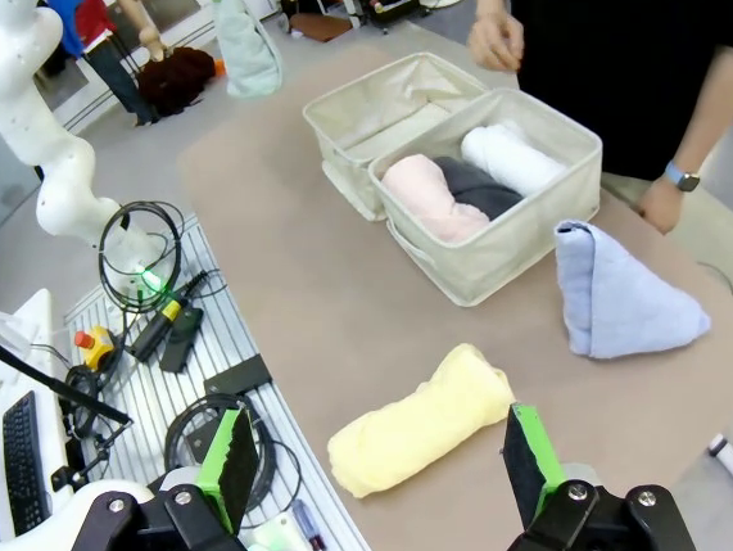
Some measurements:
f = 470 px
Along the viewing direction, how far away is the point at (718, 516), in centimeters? 100.9 centimeters
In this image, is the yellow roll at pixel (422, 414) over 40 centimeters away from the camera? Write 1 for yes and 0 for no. 1
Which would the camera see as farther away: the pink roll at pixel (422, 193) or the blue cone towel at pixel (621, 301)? the pink roll
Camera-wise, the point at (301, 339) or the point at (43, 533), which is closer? the point at (43, 533)
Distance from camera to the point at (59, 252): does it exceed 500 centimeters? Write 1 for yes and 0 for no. 0
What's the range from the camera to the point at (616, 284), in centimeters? 46.2 centimeters
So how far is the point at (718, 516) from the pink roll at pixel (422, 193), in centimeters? 138.8 centimeters
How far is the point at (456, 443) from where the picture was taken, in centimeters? 50.7 centimeters
